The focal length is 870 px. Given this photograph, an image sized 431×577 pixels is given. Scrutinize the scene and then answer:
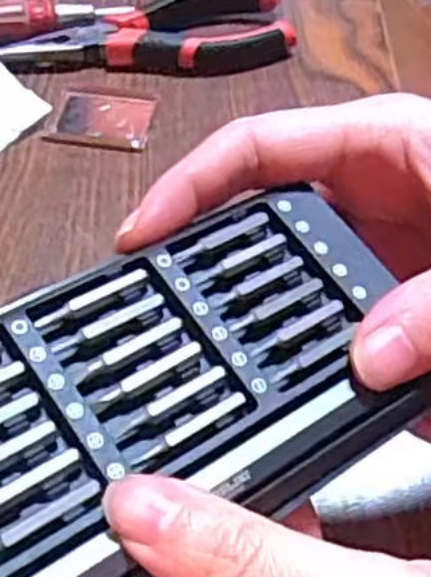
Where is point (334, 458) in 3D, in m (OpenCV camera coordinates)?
(0.024, 0.035, 0.177)

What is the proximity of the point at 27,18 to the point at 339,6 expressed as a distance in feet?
0.551

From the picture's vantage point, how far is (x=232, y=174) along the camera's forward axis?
0.203m

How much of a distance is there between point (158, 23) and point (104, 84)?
43mm

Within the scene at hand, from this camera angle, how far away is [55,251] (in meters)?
0.376

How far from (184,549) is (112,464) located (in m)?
0.023

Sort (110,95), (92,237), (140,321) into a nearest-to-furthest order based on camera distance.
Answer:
(140,321) → (92,237) → (110,95)

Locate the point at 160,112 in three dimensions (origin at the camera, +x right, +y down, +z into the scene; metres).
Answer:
(-0.027, -0.086, 0.423)

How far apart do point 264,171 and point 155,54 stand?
25.1 centimetres

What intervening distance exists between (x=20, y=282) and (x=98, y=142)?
87 mm

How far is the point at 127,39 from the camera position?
1.437 feet

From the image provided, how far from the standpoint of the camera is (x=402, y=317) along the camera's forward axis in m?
0.183

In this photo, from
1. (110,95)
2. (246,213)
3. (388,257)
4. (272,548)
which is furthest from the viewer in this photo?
(110,95)

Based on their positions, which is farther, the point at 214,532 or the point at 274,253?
the point at 274,253

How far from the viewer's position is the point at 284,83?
0.439m

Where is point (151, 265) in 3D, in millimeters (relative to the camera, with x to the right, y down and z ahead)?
(-14, -5, 188)

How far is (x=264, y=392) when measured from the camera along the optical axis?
17.8cm

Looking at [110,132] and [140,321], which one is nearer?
[140,321]

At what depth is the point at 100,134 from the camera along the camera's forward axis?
1.370 feet

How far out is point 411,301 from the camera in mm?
184

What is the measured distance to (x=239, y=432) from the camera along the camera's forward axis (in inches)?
6.79

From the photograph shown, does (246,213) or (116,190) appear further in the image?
(116,190)
